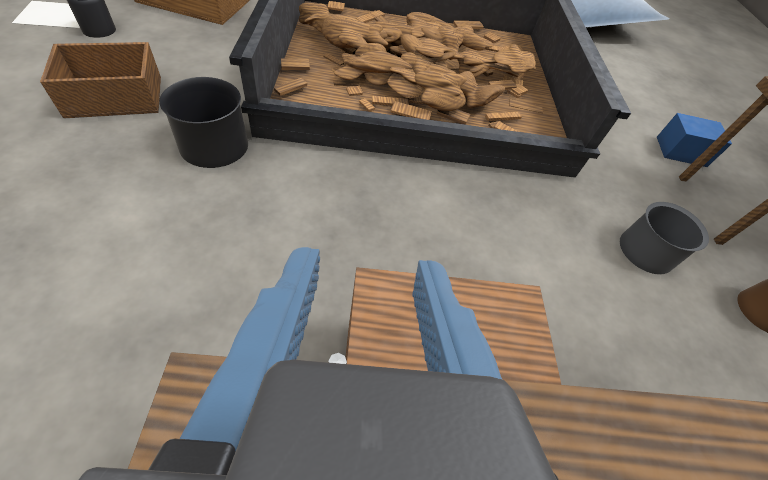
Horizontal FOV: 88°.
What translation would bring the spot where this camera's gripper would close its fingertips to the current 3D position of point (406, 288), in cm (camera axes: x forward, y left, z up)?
(94.7, -7.1, -12.3)

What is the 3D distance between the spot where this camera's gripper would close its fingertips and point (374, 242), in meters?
1.546

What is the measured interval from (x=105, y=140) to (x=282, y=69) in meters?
0.932

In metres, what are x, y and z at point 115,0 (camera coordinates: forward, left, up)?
(2.600, 1.768, 1.577)

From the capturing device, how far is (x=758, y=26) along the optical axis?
376.0 cm

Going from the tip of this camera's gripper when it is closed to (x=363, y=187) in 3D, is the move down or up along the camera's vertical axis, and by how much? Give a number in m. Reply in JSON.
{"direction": "up", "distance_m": 0.266}

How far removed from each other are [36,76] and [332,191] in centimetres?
171.1

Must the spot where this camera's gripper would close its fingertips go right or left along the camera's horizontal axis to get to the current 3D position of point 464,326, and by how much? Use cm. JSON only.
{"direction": "right", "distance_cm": 3.2}

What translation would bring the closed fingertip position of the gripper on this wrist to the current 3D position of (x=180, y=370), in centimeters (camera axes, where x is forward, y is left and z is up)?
(42.3, 29.8, -18.2)

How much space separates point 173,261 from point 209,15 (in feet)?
6.129

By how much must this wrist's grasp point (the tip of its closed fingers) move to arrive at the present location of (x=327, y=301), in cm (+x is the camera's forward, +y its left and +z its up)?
(135.4, 21.1, -22.3)

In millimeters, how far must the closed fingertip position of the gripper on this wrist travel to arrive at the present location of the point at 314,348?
1317

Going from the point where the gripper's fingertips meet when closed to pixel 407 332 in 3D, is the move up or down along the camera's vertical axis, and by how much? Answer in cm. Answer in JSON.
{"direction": "down", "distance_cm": 22.9}

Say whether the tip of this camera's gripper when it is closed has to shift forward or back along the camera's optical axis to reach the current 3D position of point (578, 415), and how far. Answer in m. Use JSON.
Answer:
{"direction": "forward", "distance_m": 0.458}

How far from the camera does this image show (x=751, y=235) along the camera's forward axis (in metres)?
2.040

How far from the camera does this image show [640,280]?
1.775 m

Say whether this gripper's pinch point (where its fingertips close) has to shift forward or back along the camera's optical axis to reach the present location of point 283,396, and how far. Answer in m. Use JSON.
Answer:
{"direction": "back", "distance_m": 0.126}

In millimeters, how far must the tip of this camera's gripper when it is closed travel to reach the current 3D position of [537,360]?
1008

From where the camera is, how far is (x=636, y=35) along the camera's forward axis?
3297 mm

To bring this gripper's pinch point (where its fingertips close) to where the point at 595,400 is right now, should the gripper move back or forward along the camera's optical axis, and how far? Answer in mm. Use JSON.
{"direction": "forward", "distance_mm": 476}
